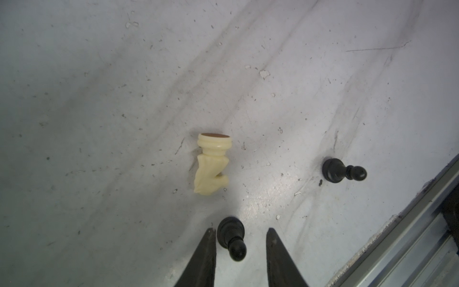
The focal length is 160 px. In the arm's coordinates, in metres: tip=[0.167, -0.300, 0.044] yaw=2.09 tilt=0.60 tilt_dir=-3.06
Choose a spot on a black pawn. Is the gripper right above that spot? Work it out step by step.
Black pawn: at (230, 230)
Going straight down, the gripper lands at: (229, 220)
Gap right in the image ≈ -0.001 m
Gap up in the image ≈ -0.005 m
Image right, in the arm's axes = (cos(yaw), sin(yaw)) = (cos(2.09), sin(2.09)) = (-0.496, 0.868)
Image up, in the arm's axes = (-sin(yaw), cos(yaw)) = (-0.868, -0.496)
Move = gap right * image right + gap up * image up = -0.001 * (-0.496, 0.868) + (-0.005) * (-0.868, -0.496) = (0.005, 0.002) m
Goal = tip + move = (0.167, -0.300) + (0.005, 0.002) = (0.172, -0.298) m
Length of the move = sqrt(0.005^2 + 0.002^2) = 0.005 m
Lined up (within 0.02 m)? 0.005 < 0.02, so yes
